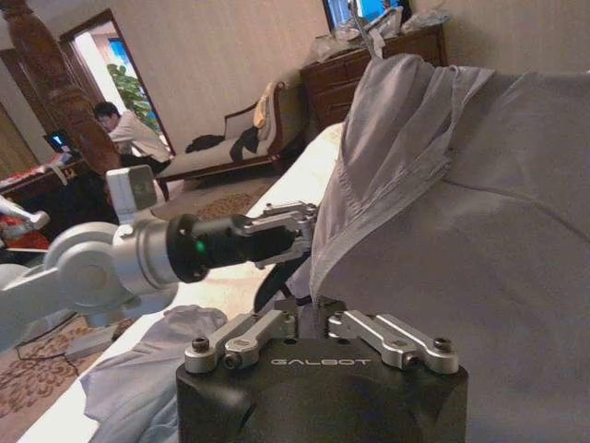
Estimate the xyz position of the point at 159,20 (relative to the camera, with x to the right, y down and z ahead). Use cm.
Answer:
(-145.0, -224.2, 394.2)

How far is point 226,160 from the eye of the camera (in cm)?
358.0

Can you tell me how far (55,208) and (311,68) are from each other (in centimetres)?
245.9

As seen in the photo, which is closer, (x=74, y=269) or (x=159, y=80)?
(x=74, y=269)

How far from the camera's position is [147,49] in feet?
13.65

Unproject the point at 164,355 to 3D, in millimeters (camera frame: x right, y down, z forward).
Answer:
(-211, 220, 601)

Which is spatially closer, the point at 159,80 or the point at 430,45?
the point at 430,45

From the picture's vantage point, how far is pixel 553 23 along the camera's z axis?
279.4 cm

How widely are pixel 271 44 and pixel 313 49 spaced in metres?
0.73

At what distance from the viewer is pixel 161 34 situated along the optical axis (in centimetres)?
400.9

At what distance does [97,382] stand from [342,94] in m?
2.99

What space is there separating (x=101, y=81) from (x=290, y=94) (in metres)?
3.21

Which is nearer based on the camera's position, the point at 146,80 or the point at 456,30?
the point at 456,30

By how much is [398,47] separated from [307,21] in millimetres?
1078

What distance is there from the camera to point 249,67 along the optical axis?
384.6 cm

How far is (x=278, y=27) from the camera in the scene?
353.7 cm

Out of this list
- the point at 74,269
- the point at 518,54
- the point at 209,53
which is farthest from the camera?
the point at 209,53

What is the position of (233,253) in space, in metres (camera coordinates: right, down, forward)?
(-0.052, 0.027, 0.333)

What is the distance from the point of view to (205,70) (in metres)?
4.04

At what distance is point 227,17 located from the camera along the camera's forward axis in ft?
12.04

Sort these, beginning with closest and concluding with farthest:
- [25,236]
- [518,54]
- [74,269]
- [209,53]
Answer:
[74,269] → [25,236] → [518,54] → [209,53]

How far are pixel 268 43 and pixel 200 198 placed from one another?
5.698ft

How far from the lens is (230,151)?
3549 mm
